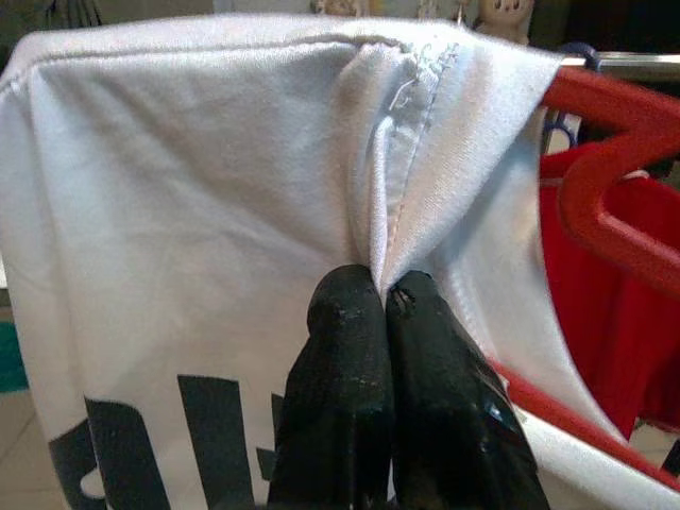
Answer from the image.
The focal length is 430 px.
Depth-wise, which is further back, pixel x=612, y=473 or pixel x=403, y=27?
Pixel x=612, y=473.

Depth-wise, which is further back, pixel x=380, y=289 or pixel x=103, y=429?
Pixel x=103, y=429.

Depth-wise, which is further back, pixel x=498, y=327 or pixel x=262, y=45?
Pixel x=498, y=327.

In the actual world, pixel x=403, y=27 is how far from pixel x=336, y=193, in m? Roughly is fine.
0.03 m.

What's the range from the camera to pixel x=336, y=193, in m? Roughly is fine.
0.09 m.

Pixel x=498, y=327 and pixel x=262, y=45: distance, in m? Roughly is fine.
0.09 m.

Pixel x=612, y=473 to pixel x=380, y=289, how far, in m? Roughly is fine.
0.07 m.

